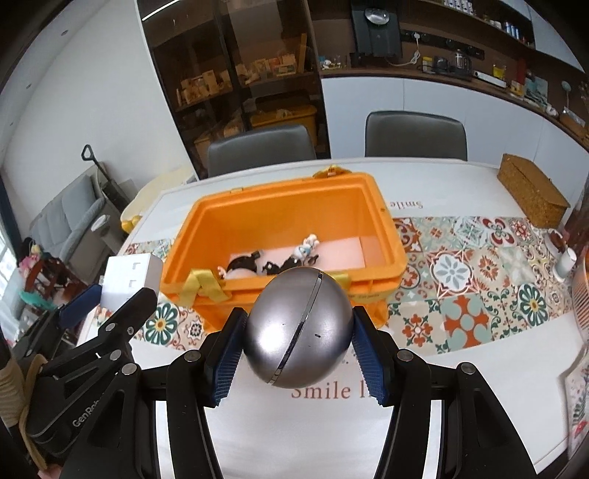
1. 120mm wide hole, the silver metal ball pass or not
Write 1 for yes and 0 for no.
1
2. Of the two, the orange bin and the silver metal ball, which is closest to the camera?
silver metal ball
